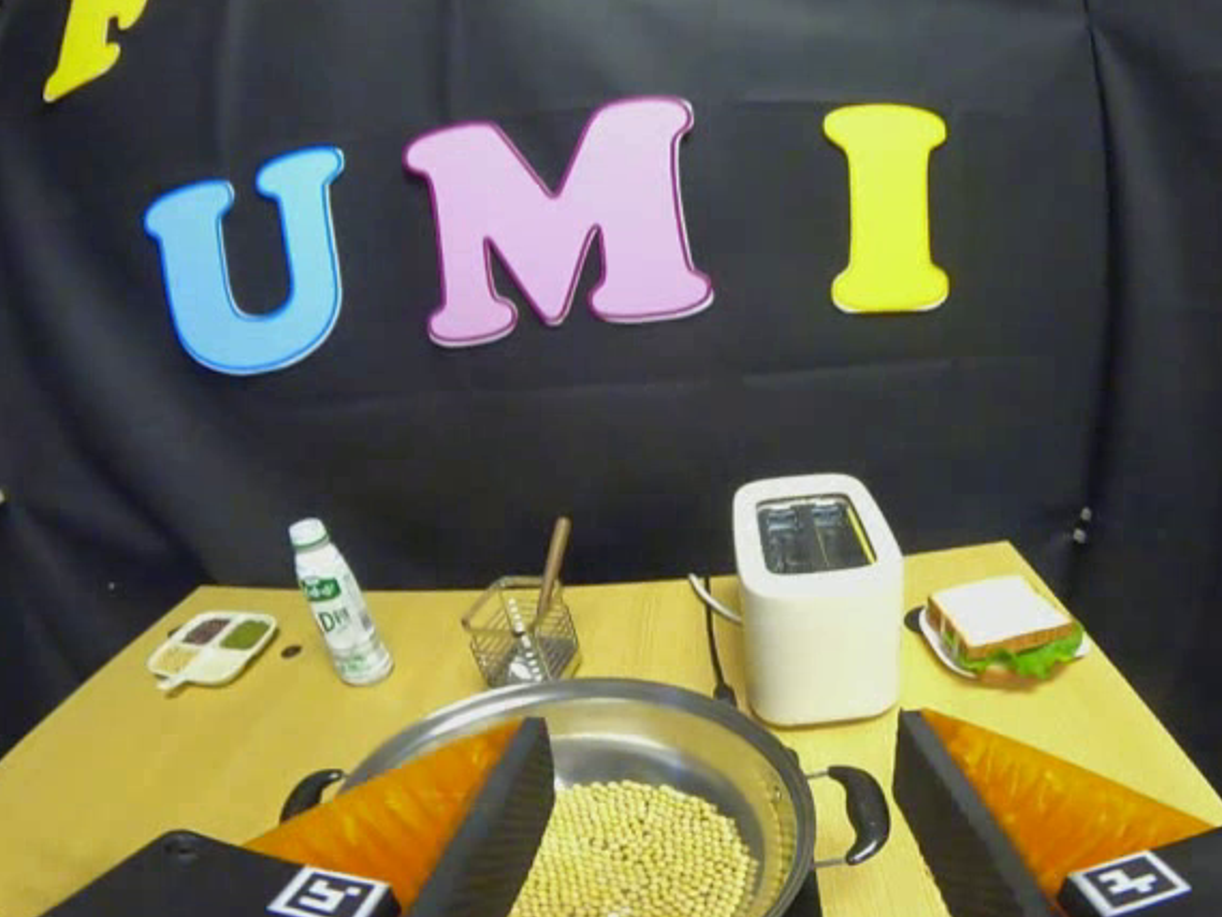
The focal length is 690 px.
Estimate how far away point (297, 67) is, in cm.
73.3
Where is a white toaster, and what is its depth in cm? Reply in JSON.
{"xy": [817, 598], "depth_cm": 49.1}
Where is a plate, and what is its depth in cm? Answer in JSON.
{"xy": [943, 641], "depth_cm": 61.0}
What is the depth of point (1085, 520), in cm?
109.2
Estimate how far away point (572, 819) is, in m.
0.38
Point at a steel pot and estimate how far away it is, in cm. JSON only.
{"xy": [679, 752], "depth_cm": 42.5}
